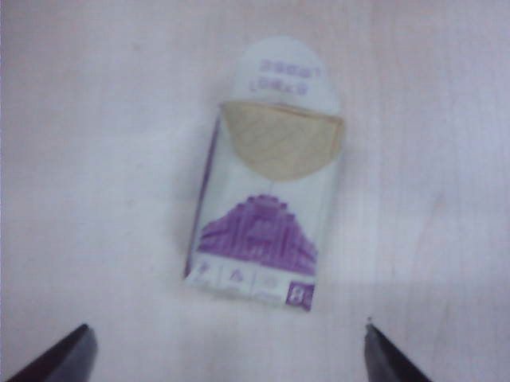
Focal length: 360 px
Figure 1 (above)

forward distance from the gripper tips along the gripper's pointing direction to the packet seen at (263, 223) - 5.1cm
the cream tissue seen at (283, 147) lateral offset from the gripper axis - right by 1.7cm
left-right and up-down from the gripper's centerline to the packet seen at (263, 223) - right by 0.9cm / up by 0.2cm
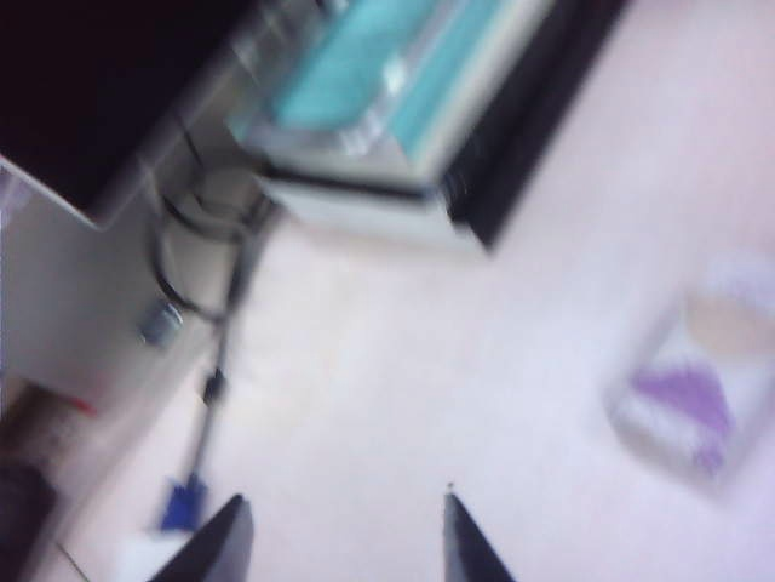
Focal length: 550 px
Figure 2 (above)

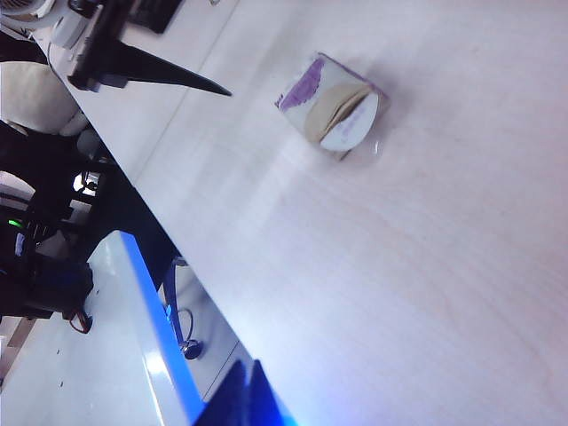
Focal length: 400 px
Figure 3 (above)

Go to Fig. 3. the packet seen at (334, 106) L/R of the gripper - right
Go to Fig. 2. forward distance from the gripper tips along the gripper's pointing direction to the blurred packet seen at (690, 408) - 12.0cm
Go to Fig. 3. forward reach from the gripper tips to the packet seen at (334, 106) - 19.9cm
